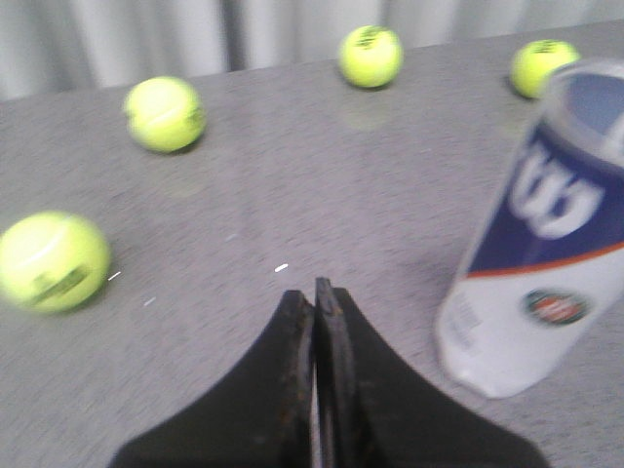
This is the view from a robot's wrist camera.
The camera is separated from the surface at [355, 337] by 8.9 cm.
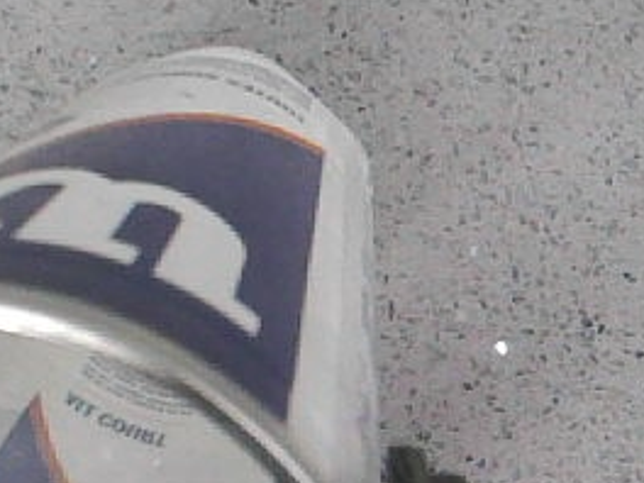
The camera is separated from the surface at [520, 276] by 31.5 cm.
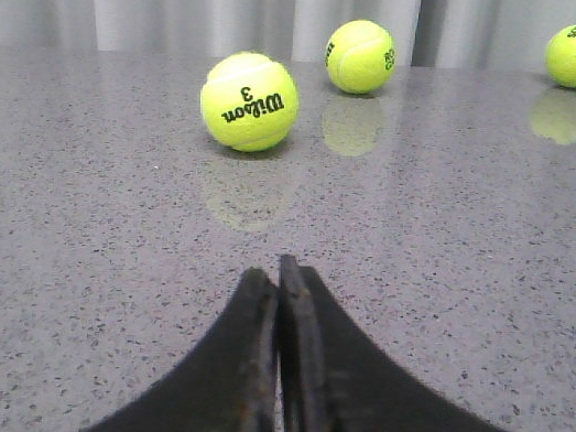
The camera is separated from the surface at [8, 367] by 20.5 cm.
